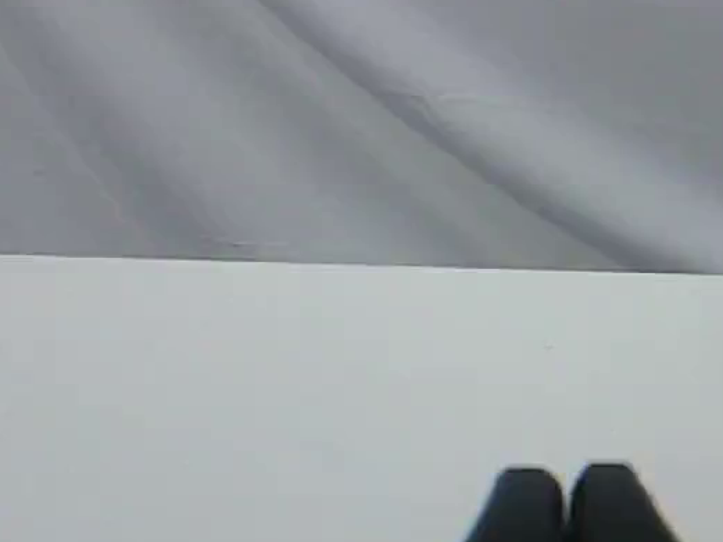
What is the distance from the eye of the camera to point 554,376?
57.2cm

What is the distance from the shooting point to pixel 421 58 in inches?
44.60

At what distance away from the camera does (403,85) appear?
3.767ft

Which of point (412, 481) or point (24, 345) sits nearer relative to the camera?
point (412, 481)

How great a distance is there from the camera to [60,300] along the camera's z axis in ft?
2.171

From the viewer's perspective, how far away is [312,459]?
0.519 m

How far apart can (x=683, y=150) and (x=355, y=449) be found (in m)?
0.697

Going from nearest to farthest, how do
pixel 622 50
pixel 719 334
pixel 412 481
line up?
pixel 412 481 < pixel 719 334 < pixel 622 50

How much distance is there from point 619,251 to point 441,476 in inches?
28.56

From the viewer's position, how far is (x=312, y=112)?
1176 millimetres

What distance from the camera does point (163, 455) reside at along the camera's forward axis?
52.6cm

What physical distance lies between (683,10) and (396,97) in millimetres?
273

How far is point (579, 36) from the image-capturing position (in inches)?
42.92

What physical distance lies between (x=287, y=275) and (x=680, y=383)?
0.224 m

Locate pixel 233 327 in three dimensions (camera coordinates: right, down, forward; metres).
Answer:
(-0.061, 0.028, 0.627)

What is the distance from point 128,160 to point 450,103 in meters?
0.308

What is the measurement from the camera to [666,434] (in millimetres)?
523

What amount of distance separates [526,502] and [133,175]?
1.141m

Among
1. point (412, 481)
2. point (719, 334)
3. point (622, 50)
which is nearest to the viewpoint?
point (412, 481)

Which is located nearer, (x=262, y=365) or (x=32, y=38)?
(x=262, y=365)

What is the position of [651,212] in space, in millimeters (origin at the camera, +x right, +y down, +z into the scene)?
(274, -56, 1164)

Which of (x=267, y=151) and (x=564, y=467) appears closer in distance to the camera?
(x=564, y=467)

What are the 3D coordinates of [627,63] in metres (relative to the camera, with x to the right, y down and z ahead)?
(0.236, -0.186, 1.093)
